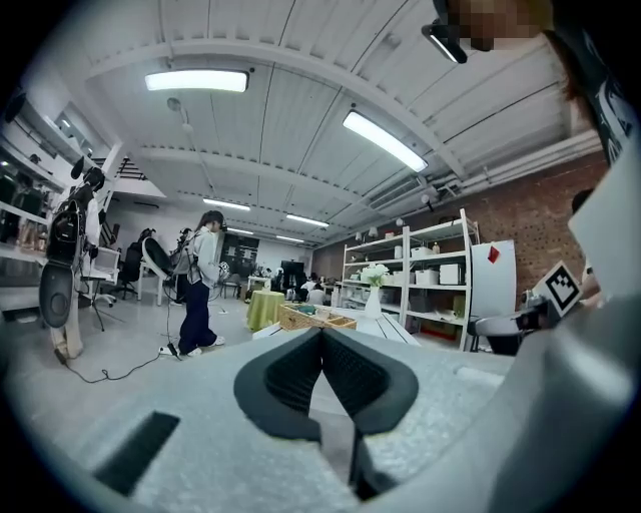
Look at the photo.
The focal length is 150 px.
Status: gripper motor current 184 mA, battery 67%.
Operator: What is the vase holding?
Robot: White flowers with some green
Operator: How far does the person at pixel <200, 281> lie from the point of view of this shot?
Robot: It's about 4.3 feet away.
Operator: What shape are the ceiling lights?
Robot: They are long, narrow rectangles.
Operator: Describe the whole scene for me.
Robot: This is a large indoor workspace with a white beamed ceiling, long bright lights and a brick wall on the right. White shelves hold various items, and a person in a light top and dark trousers is walking on the left. Black gripper jaws are in the foreground, with a vase of flowers and a shallow wooden box beyond them.
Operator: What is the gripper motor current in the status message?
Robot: The gripper motor current is 184 mA.
